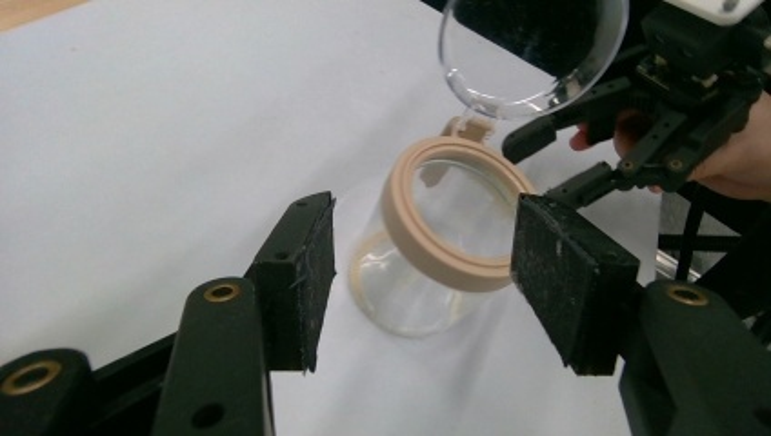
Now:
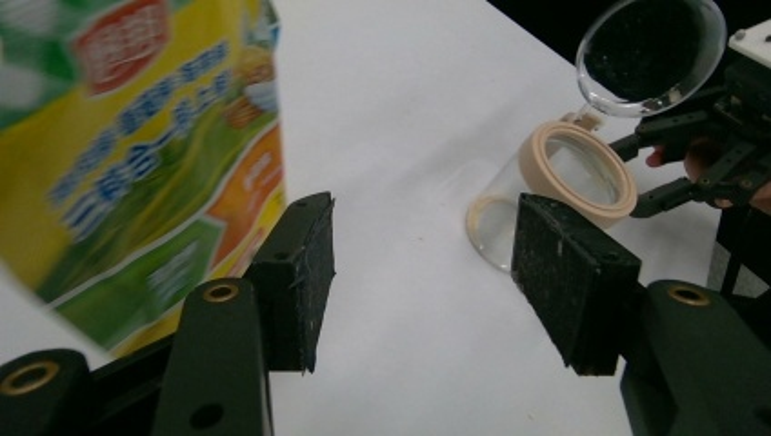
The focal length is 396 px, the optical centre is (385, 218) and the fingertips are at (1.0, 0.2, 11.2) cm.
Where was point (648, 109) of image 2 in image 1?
[541, 109]
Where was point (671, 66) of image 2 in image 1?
[566, 43]
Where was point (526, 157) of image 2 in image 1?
[386, 195]
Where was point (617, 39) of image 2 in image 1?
[489, 12]
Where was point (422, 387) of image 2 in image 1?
out of view
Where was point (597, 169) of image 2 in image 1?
[494, 186]
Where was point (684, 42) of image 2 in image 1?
[578, 9]
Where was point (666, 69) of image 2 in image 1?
[560, 49]
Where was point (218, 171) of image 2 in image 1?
out of view
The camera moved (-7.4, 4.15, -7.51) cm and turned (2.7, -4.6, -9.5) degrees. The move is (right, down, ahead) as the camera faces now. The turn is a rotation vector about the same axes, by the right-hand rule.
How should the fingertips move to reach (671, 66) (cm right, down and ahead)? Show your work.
Same point in image 1: (566, 43)
Lens distortion: small
With the camera's turn undone = (566, 43) rotated by (-2.7, 4.6, 9.5) degrees = (628, 93)
Disparity in x = 628 − 671 = -43 px
Pixels from centre = 628 − 385 = 243 px
Depth = (focal length × move right − pixels from centre × move ahead) ÷ disparity = (396 × (-7.4) − 243 × (-7.51)) ÷ (-43) = (-2930.4 − (-1824.93)) ÷ (-43) = -1105.47 ÷ (-43) = 25.7 cm
Right of the camera ≈ 18.8 cm
Down from the camera ≈ -10.0 cm
From the fingertips = (right, down, depth) − fingertips = (18.8, -10.0, 25.7) − (1.0, 0.2, 11.2) = (17.8, -10.2, 14.5) cm
Between the fingers? no
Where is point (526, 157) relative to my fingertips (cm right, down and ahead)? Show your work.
Same point in image 1: (386, 195)
Lens distortion: small
With the camera's turn undone = (386, 195) rotated by (-2.7, 4.6, 9.5) degrees = (420, 217)
Disparity in x = 420 − 526 = -106 px
Pixels from centre = 420 − 385 = 35 px
Depth = (focal length × move right − pixels from centre × move ahead) ÷ disparity = (396 × (-7.4) − 35 × (-7.51)) ÷ (-106) = (-2930.4 − (-262.85)) ÷ (-106) = -2667.55 ÷ (-106) = 25.2 cm
Right of the camera = (x − centre x) × depth ÷ focal length = (526 − 385) × 25.2 ÷ 396 = 9.0 cm
Down from the camera = (y − centre y) × depth ÷ focal length = (157 − 218) × 25.2 ÷ 396 = -3.9 cm
From the fingertips = (right, down, depth) − fingertips = (9.0, -3.9, 25.2) − (1.0, 0.2, 11.2) = (8.0, -4.1, 14.0) cm
Between the fingers? no
